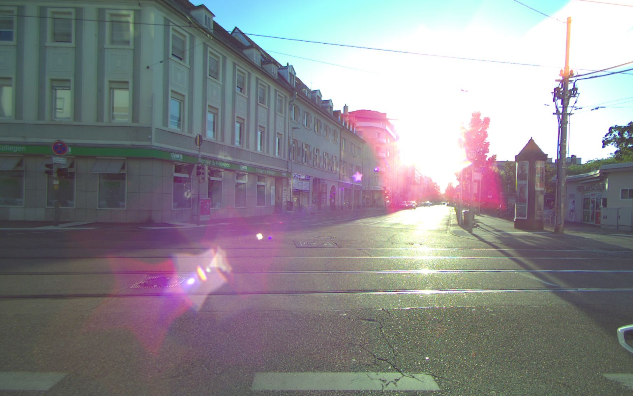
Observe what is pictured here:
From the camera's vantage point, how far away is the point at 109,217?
16678mm

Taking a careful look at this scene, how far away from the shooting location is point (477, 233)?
46.9 ft

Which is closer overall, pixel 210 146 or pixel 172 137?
pixel 172 137

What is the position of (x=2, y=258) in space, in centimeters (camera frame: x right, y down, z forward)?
(-624, 111, 640)

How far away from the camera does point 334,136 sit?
43415mm

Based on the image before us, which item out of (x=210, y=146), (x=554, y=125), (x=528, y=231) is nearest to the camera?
(x=528, y=231)

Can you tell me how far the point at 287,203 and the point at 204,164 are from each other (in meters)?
10.4

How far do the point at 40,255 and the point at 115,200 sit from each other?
10632 millimetres

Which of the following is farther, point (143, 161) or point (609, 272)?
point (143, 161)

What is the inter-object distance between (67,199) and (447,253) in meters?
18.2

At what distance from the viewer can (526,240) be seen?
11536mm

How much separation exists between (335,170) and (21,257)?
3843cm

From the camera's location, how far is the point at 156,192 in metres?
17.1

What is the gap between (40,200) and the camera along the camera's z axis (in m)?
16.5

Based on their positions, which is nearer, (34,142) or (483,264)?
(483,264)

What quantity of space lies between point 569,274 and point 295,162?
90.8 ft

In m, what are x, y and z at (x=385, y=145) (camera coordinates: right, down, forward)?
(15.63, -12.53, 76.42)

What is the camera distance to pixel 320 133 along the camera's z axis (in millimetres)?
38615

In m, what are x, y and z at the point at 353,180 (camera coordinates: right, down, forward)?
(5.52, -3.08, 52.03)

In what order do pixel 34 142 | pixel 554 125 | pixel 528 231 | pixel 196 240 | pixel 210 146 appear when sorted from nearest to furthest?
1. pixel 196 240
2. pixel 528 231
3. pixel 34 142
4. pixel 554 125
5. pixel 210 146

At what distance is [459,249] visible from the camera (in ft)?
29.6

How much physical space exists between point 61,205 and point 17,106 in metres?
5.24

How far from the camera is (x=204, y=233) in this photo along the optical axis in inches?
461
